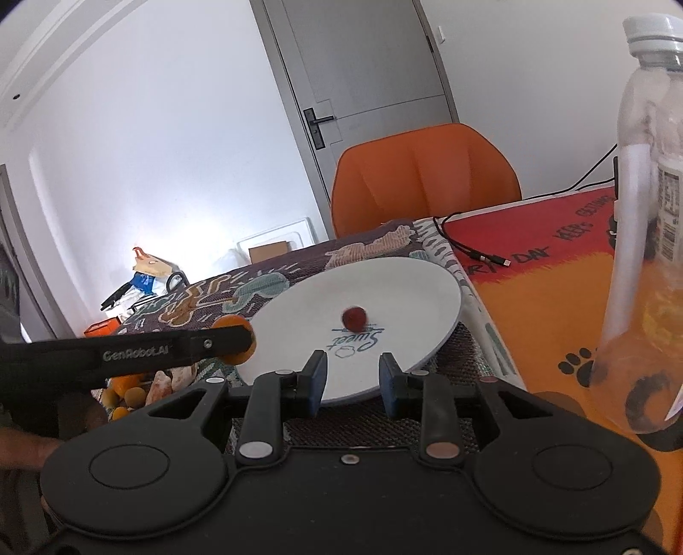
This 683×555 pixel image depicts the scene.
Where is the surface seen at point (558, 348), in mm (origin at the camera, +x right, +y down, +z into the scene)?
(168, 53, 213)

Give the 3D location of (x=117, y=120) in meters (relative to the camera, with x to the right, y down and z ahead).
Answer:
(-1.522, -1.054, 1.465)

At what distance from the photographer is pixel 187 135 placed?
5.108ft

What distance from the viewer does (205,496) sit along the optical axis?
4.0cm

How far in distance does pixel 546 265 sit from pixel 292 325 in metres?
0.29

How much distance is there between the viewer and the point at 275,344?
300 millimetres

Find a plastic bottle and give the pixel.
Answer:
(640,239)

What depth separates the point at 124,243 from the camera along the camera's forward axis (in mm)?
1846

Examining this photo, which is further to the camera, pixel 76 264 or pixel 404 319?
pixel 76 264

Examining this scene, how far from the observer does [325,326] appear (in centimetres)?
32.4

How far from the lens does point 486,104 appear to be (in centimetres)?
113.6

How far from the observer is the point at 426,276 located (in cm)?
30.0

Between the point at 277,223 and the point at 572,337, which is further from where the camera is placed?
the point at 277,223

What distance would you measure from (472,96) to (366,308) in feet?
4.58

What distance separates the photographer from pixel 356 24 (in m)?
1.30

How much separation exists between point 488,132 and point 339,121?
0.78 m

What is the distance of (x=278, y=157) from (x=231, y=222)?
0.49 meters

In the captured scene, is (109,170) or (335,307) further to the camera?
(109,170)
